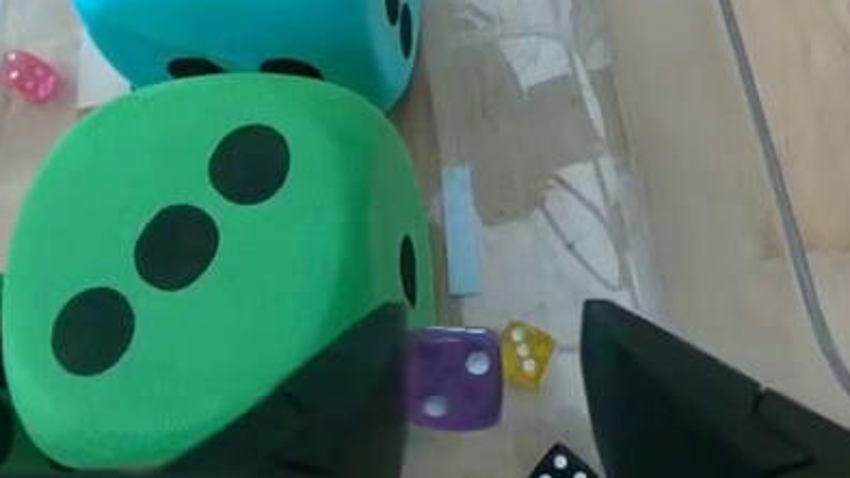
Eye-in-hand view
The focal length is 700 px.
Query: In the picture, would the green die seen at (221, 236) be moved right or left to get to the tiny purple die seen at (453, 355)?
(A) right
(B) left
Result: A
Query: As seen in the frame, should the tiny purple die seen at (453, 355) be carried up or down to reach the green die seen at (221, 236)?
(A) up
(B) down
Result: A
